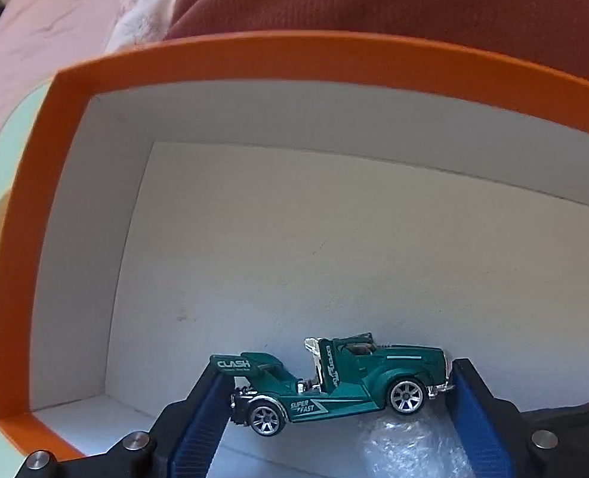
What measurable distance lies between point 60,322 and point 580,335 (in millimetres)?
209

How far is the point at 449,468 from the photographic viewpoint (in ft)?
0.286

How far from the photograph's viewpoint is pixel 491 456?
0.067 metres

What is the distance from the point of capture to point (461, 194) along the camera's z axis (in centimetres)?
12.4

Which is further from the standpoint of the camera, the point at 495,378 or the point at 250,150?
the point at 250,150

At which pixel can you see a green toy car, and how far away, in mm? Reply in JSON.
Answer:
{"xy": [339, 381], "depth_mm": 106}

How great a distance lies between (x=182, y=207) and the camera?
15.3cm

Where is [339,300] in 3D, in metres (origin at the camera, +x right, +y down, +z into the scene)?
(0.016, 0.022, 0.128)

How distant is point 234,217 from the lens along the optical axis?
5.71 inches

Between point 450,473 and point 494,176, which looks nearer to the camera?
point 450,473

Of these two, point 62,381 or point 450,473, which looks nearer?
point 450,473

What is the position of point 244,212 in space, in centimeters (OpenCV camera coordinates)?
(-2.0, -1.1, 14.4)

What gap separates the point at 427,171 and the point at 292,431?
111mm

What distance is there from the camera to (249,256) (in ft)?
0.460

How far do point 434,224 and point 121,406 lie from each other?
0.513 feet

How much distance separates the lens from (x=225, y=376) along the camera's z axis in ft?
0.347

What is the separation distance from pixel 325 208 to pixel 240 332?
0.057 metres

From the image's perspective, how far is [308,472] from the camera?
0.398ft

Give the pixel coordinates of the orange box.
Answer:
(22, 248)
